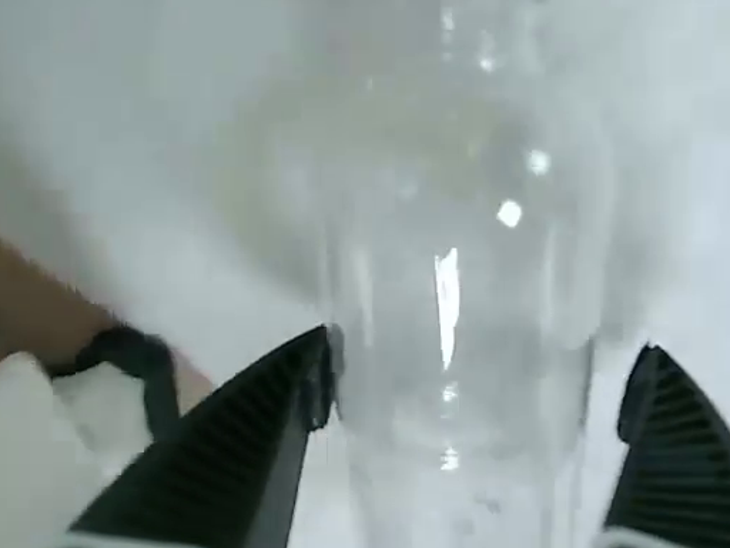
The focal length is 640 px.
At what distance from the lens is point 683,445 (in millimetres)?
97

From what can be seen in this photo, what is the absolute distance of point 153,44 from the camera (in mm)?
131

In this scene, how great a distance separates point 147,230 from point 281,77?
0.05 metres

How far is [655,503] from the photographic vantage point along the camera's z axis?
0.09 metres

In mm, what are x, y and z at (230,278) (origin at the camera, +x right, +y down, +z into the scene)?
(-34, 1, 162)

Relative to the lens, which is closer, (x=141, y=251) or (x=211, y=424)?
(x=211, y=424)

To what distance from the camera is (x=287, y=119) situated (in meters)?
0.14

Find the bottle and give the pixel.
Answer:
(464, 266)

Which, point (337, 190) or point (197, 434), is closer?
point (197, 434)

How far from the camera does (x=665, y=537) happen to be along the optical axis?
79 millimetres

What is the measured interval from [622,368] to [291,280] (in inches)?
3.25

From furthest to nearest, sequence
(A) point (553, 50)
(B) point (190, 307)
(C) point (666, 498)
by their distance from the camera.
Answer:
1. (B) point (190, 307)
2. (A) point (553, 50)
3. (C) point (666, 498)

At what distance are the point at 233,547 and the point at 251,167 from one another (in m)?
0.09

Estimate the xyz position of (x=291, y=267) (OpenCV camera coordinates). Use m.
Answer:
(-0.018, -0.002, 0.156)

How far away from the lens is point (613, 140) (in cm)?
12.6

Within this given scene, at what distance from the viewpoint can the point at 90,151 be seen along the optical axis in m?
0.15

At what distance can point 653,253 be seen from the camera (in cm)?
13.6

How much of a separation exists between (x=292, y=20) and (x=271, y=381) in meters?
0.07
